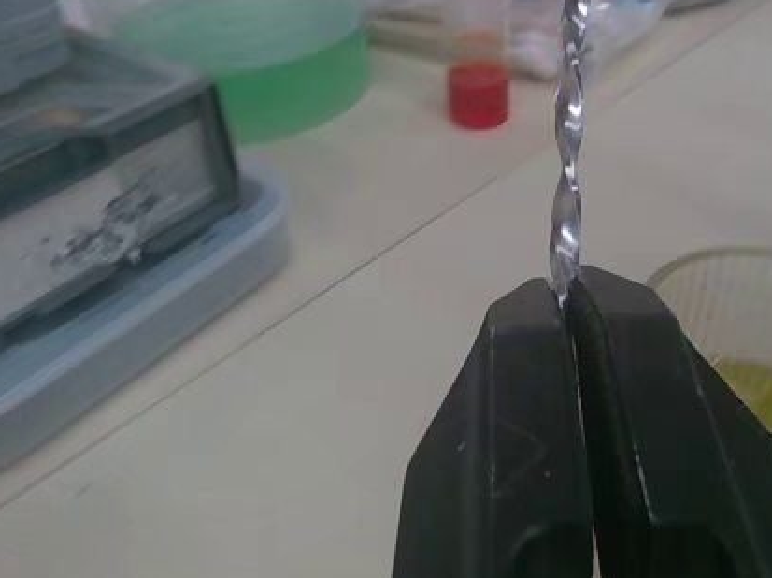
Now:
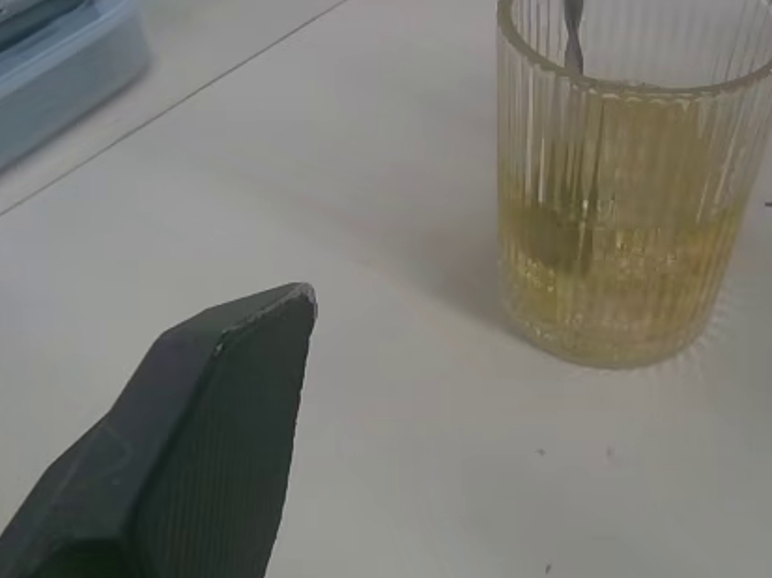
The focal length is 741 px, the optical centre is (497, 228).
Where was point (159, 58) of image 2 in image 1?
[297, 249]
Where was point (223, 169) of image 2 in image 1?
[350, 380]
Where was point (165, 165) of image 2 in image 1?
[297, 369]
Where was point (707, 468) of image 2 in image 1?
out of view
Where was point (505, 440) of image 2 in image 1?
out of view
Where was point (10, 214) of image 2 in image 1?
[158, 409]
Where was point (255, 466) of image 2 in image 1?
on the gripper
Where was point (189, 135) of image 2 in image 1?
[321, 338]
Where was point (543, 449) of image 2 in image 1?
out of view
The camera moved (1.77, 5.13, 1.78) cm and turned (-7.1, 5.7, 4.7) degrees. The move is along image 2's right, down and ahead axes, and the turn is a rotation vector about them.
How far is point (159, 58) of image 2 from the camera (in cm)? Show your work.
Match in image 1: (297, 249)
Lens distortion: small
Corrected for the turn = (297, 249) rotated by (7.1, -5.7, -4.7) degrees = (213, 176)
Shift in y = 176 - 58 = 118 px
Pixels from centre = 176 - 228 = -52 px
Depth = (focal length × move down - pixels from centre × move ahead) / shift = (741 × 5.13 - (-52) × 1.78) / 118 = (3801.33 - (-92.56)) / 118 = 3893.89 / 118 = 33.0 cm
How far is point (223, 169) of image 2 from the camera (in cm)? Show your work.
Match in image 1: (350, 380)
Lens distortion: small
Corrected for the turn = (350, 380) rotated by (7.1, -5.7, -4.7) degrees = (285, 303)
Shift in y = 303 - 169 = 134 px
Pixels from centre = 303 - 228 = 75 px
Depth = (focal length × move down - pixels from centre × move ahead) / shift = (741 × 5.13 - 75 × 1.78) / 134 = (3801.33 - 133.5) / 134 = 3667.83 / 134 = 27.4 cm
